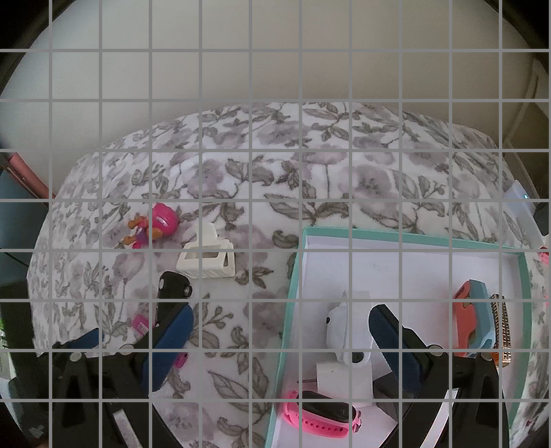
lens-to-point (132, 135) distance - 40.1 cm
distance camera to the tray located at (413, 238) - 16.5 cm
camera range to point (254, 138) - 28.8 cm
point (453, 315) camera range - 14.8 cm
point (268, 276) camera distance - 19.9 cm
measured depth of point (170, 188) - 27.3 cm
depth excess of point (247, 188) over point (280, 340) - 7.3 cm
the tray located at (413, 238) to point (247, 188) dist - 18.9 cm
